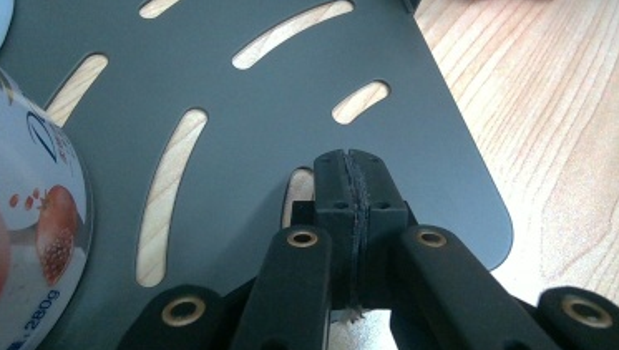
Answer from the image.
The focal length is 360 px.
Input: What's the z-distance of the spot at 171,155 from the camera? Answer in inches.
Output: Around 4 inches
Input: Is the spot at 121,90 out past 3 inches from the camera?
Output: Yes
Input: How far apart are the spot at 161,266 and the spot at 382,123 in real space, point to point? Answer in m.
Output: Around 0.08 metres
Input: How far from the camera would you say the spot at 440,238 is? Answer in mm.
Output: Around 66 millimetres
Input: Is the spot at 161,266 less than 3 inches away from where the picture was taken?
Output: No
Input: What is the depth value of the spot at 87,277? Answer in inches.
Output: Around 4 inches
